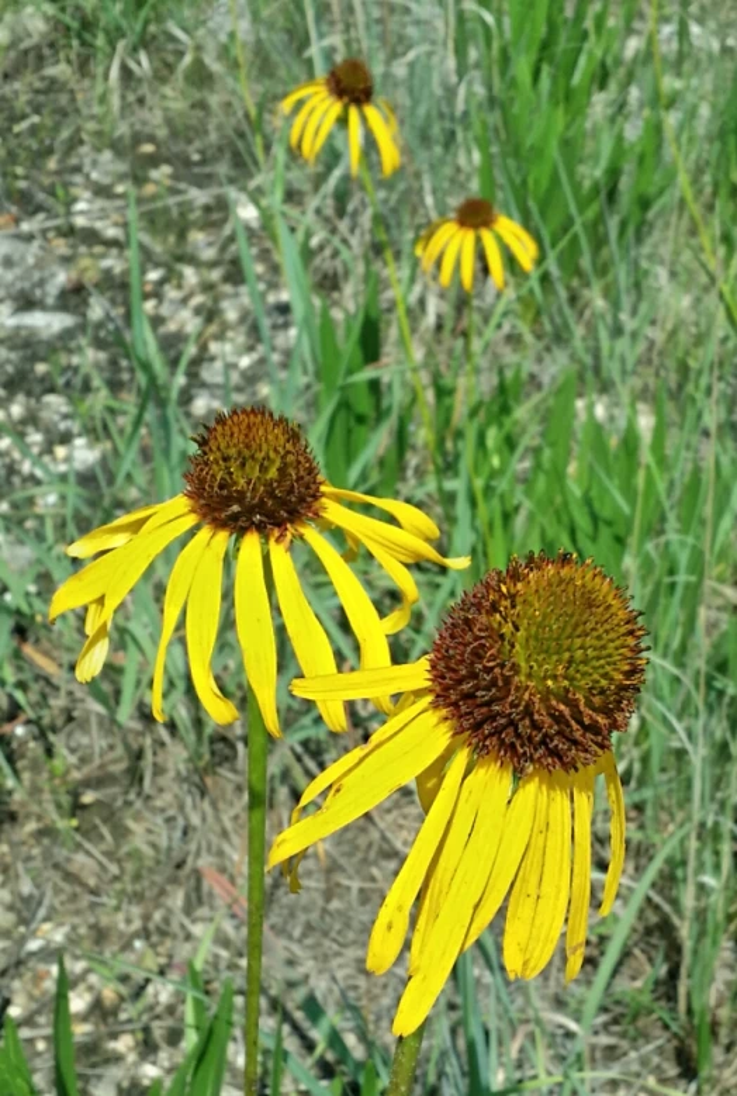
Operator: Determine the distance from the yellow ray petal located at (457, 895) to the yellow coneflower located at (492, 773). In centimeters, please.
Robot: 1.7cm
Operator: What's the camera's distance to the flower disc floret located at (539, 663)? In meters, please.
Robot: 0.203m
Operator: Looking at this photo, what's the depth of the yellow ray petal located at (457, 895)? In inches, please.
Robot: 7.4in
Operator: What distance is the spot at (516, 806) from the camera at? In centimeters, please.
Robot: 19.7cm
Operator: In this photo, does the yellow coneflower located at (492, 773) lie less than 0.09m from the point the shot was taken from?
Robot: no
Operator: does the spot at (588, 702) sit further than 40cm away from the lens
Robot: no
